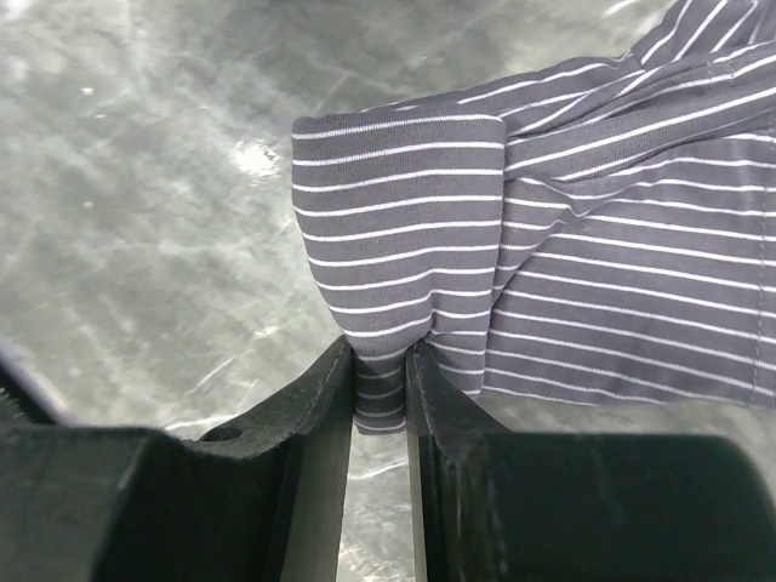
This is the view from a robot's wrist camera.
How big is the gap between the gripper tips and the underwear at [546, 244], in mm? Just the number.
60

